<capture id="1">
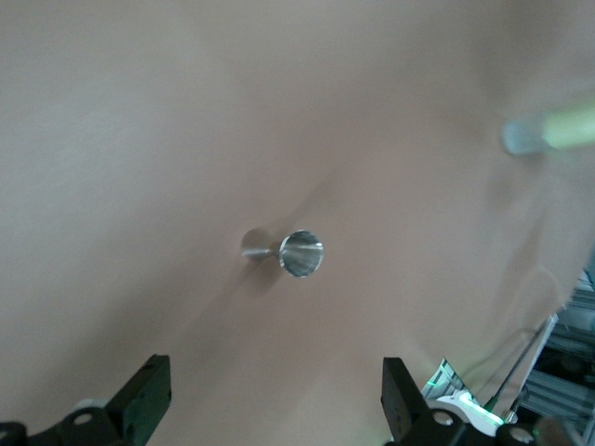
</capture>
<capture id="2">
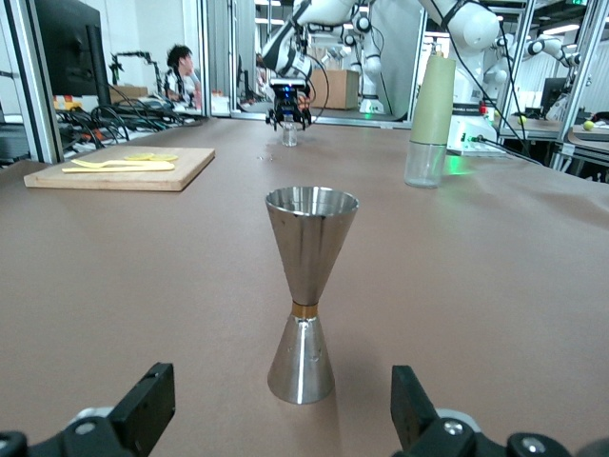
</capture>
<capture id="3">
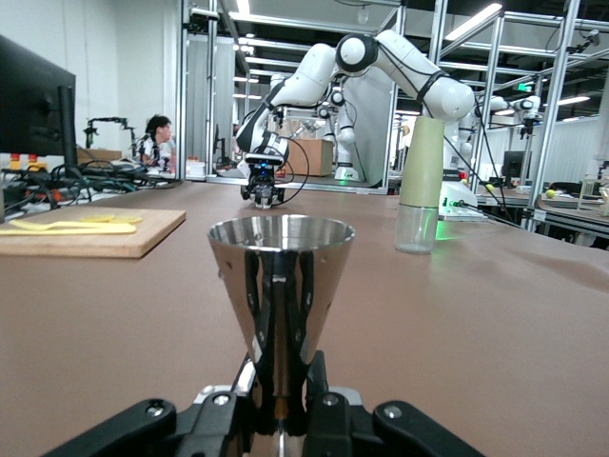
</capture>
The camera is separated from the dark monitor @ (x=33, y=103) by 1146 mm.
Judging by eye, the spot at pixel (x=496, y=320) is 383 mm from the camera.
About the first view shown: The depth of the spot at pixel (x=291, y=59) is 475 mm.
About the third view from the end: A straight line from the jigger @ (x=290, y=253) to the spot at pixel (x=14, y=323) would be 269 mm long.
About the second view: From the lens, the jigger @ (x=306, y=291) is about 198 mm away.
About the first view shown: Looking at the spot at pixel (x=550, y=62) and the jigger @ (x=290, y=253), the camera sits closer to the jigger @ (x=290, y=253).
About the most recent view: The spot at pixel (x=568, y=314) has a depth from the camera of 412 mm.
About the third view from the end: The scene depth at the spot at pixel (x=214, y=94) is 425 mm.
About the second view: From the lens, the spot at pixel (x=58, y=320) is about 268 mm away.
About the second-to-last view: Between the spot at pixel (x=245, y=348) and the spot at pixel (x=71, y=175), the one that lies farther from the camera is the spot at pixel (x=71, y=175).
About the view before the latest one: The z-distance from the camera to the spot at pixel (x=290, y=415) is 201 mm.
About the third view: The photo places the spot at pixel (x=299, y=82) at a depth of 1154 mm.
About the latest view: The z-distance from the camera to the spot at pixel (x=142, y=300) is 365 mm.
